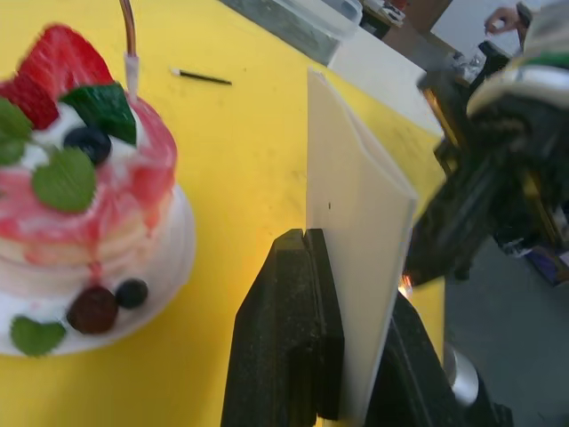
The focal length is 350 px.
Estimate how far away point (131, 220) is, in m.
0.129
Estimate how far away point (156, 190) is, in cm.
13.7
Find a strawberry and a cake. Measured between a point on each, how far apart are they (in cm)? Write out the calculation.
Strawberry: pixel (20, 91), depth ≈ 11.3 cm
Cake: pixel (87, 151), depth ≈ 12.0 cm
Difference in the image plane ≈ 2.5 cm
Depth difference = 12.0 − 11.3 = 0.7 cm
Distance = √(difference in the image plane² + depth difference²) = √(2.5² + 0.7²) = 2.6 cm
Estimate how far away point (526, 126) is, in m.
0.140
